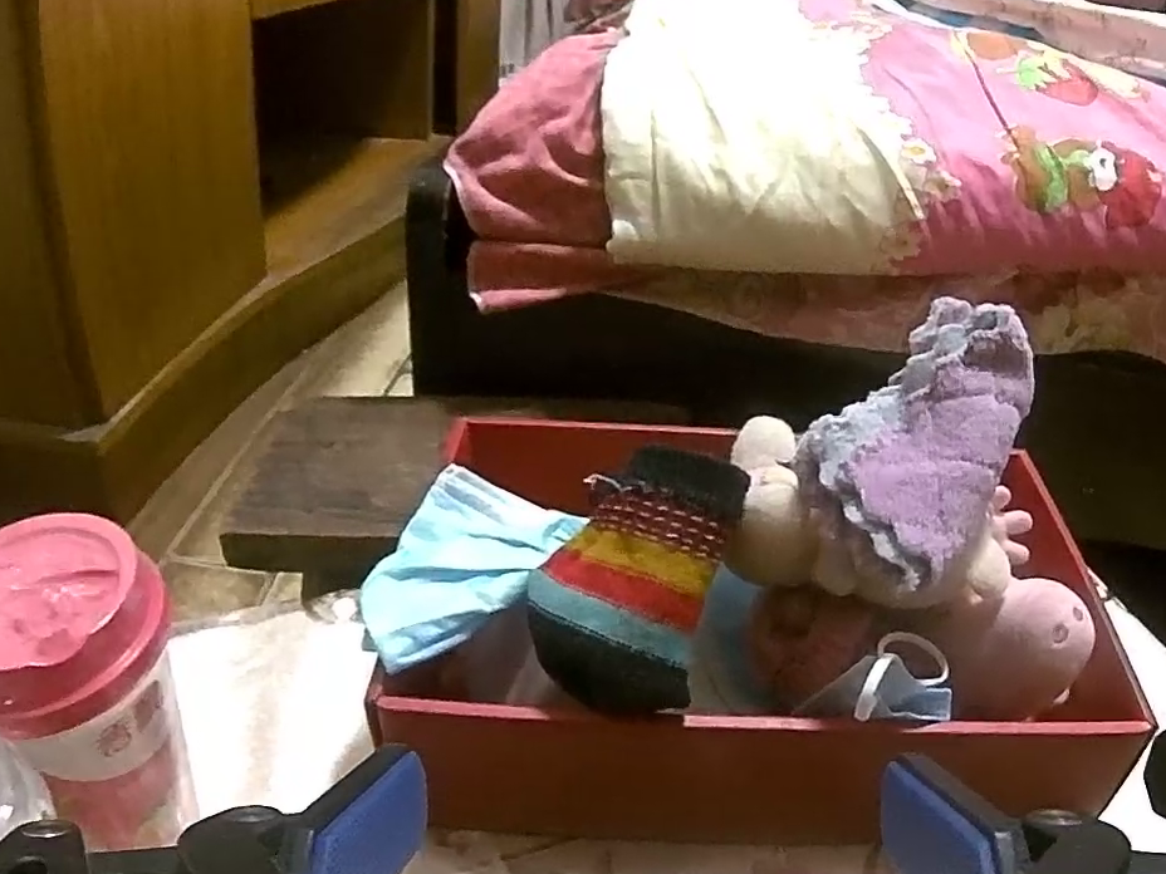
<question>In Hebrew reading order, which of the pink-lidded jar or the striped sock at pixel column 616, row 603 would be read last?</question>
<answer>the pink-lidded jar</answer>
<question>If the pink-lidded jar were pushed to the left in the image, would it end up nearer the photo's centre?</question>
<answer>no</answer>
